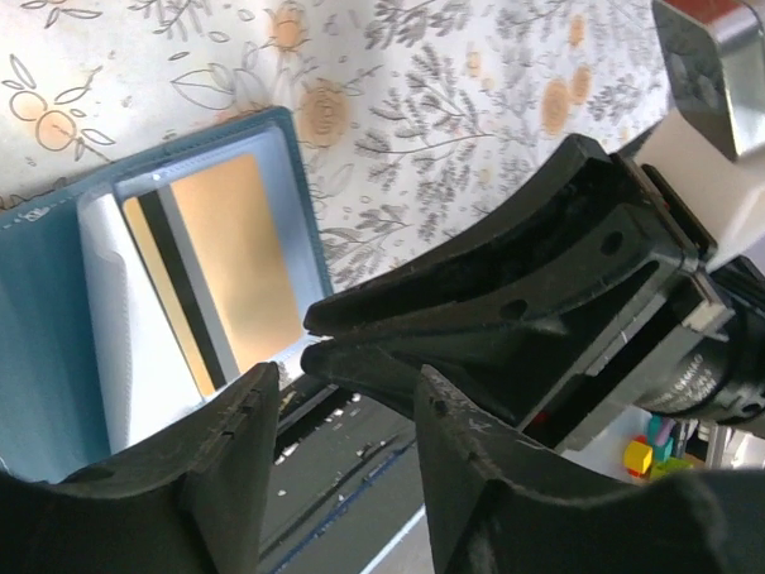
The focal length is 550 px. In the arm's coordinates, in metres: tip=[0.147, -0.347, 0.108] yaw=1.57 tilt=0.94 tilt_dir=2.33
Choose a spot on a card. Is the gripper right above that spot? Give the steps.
Card: at (237, 263)
Spot straight below the gripper: (188, 311)
Error right in the image ≈ 0.022 m
Error up in the image ≈ 0.016 m
Image right, in the arm's axes = (cos(yaw), sin(yaw)) = (cos(1.57), sin(1.57)) = (0.001, 1.000)
Image up, in the arm's axes = (-sin(yaw), cos(yaw)) = (-1.000, 0.001)
Move = error right × image right + error up × image up = 0.022 × (0.001, 1.000) + 0.016 × (-1.000, 0.001) = (-0.016, 0.022) m
New position = tip + move = (0.147, -0.347) + (-0.016, 0.022) = (0.131, -0.325) m
Distance to move = √((-0.016)² + 0.022²) = 0.027 m
Lined up (within 0.02 m)? 0.027 ≥ 0.02, so no
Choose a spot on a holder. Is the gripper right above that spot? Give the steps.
Holder: at (3, 333)
Spot straight below the gripper: (188, 311)
Error right in the image ≈ -0.063 m
Error up in the image ≈ 0.009 m, after correcting for the viewing angle (in raw pixels, the point is below the landing spot)
Image right, in the arm's axes = (cos(yaw), sin(yaw)) = (cos(1.57), sin(1.57)) = (0.001, 1.000)
Image up, in the arm's axes = (-sin(yaw), cos(yaw)) = (-1.000, 0.001)
Move = error right × image right + error up × image up = -0.063 × (0.001, 1.000) + 0.009 × (-1.000, 0.001) = (-0.009, -0.063) m
New position = tip + move = (0.147, -0.347) + (-0.009, -0.063) = (0.138, -0.410) m
Distance to move = √((-0.009)² + (-0.063)²) = 0.064 m
Lined up (within 0.02 m)? 0.064 ≥ 0.02, so no
